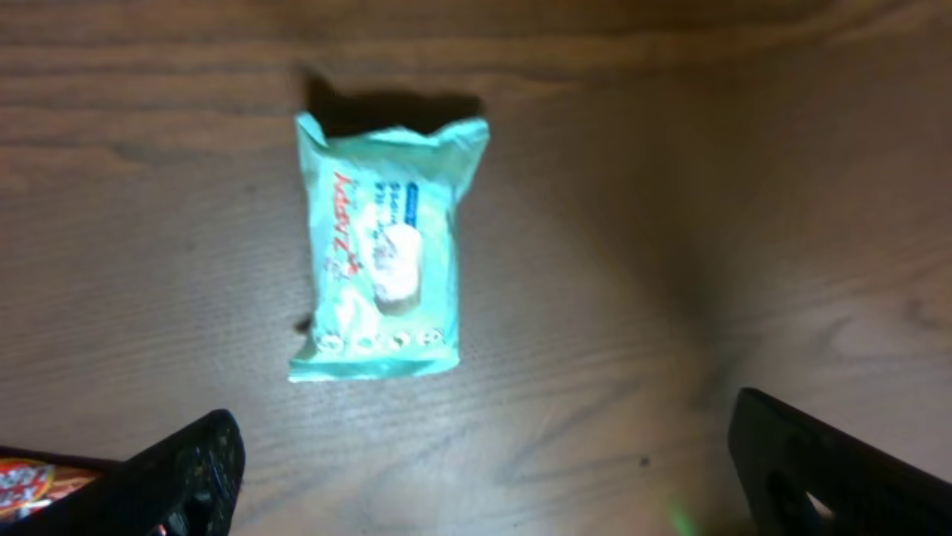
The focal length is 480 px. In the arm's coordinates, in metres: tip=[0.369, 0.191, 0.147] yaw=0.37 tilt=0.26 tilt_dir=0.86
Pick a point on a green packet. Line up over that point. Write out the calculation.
Green packet: pixel (388, 177)
Going straight down, the gripper lands at: (409, 262)
Gap right in the image ~ -0.007 m
Gap up in the image ~ 0.036 m
Image right, in the arm's axes = (cos(yaw), sin(yaw)) = (cos(0.37), sin(0.37)) = (0.932, 0.362)
Image up, in the arm's axes = (-sin(yaw), cos(yaw)) = (-0.362, 0.932)
Move = gap right * image right + gap up * image up = -0.007 * (0.932, 0.362) + 0.036 * (-0.362, 0.932) = (-0.020, 0.031) m
New position = tip + move = (0.369, 0.191) + (-0.020, 0.031) = (0.349, 0.222) m
Length of the move = sqrt((-0.020)**2 + 0.031**2) = 0.037 m
Lined up to begin with (within 0.02 m)? 0.037 >= 0.02, so no
